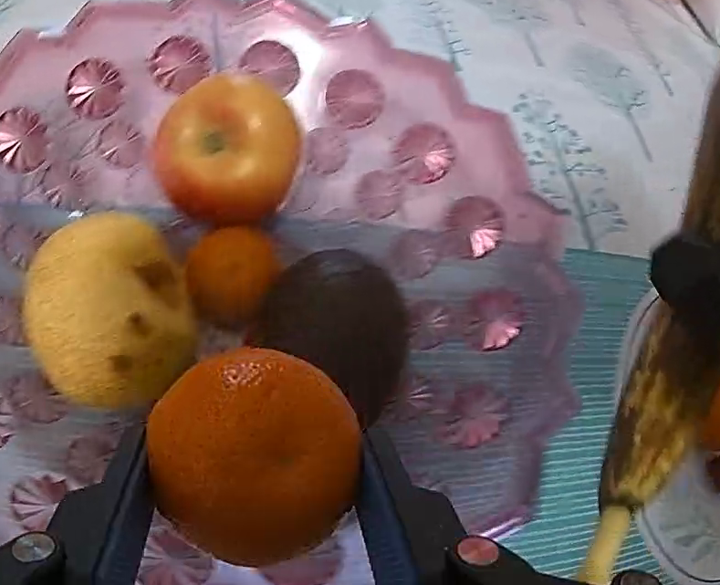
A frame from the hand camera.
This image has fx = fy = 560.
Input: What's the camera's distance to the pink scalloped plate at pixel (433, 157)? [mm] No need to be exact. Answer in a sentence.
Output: The pink scalloped plate at pixel (433, 157) appears at a camera distance of 256 mm.
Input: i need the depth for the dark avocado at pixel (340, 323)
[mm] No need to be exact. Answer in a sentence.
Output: The camera sees the dark avocado at pixel (340, 323) at a depth of 192 mm.
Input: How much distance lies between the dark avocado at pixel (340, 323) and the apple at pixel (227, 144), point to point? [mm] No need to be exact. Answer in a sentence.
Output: A straight line from the dark avocado at pixel (340, 323) to the apple at pixel (227, 144) would be 81 mm long.
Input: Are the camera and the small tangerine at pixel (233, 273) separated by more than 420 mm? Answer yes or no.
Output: No
